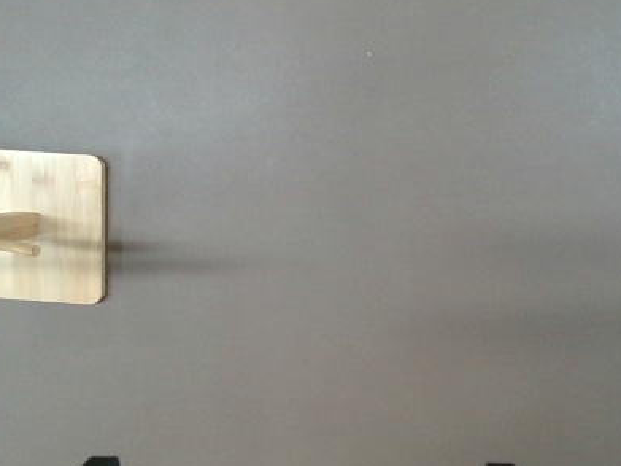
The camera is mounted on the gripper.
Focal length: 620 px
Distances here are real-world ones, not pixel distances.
From point (610, 180) to point (175, 333) it is 498 mm.
The image puts point (610, 180) at a depth of 638 mm.
Measured from the camera, point (374, 21) is 634 mm away.
The distance separating point (0, 417) and point (237, 388) is roughly 275 mm.
The distance between the camera and point (208, 360) comes out to 686 mm.
The scene depth at point (424, 298) is 664 mm.
From where the picture was taken, point (0, 417) is about 708 mm away.
